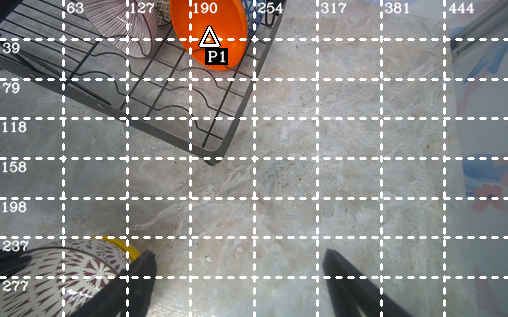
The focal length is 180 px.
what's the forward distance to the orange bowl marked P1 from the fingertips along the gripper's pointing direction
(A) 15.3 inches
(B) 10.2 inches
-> B
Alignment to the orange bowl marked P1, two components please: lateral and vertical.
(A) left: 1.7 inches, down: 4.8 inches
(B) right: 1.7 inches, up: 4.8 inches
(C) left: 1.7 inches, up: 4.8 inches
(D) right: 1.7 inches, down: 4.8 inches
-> C
